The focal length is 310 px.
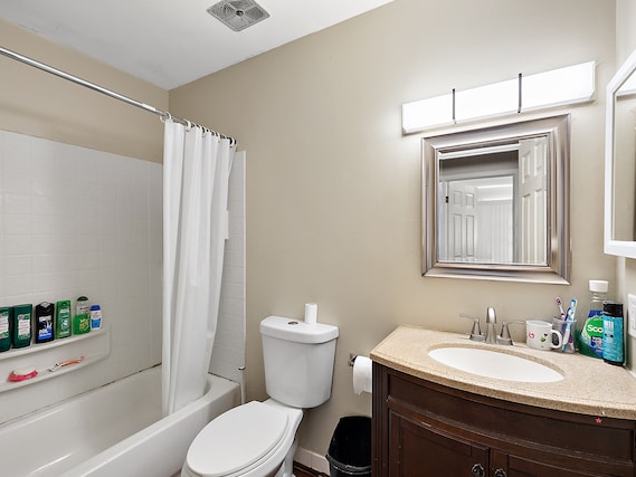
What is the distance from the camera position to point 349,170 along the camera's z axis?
166 centimetres

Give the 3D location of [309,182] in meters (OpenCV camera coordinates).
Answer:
(-0.05, -0.32, 1.79)

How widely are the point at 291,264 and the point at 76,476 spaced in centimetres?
126

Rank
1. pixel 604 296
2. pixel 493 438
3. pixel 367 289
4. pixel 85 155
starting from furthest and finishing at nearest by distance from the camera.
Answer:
pixel 85 155, pixel 367 289, pixel 604 296, pixel 493 438

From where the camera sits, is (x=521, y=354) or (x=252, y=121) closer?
(x=521, y=354)

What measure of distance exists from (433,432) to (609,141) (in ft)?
3.70

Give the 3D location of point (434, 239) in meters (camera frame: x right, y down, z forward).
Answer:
(0.53, 0.01, 1.42)

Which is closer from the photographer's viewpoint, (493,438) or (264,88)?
(493,438)

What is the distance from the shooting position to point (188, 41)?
1845mm

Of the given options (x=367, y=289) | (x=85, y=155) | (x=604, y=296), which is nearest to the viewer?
(x=604, y=296)

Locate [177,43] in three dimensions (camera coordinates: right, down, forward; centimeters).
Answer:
(-84, -116, 186)

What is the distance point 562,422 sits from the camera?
81 centimetres

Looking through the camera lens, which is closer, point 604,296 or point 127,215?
point 604,296

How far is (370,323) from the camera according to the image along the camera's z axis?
1.60m

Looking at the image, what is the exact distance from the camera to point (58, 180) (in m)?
1.81

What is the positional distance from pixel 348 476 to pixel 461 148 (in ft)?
5.07

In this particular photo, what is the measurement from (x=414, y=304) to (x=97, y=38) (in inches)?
90.5

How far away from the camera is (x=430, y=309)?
4.69ft

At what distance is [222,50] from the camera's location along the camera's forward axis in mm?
1939

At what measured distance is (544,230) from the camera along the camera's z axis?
3.99 feet

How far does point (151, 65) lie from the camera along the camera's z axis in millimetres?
2089

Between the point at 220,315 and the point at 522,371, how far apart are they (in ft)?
5.72

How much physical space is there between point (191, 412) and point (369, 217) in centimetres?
140
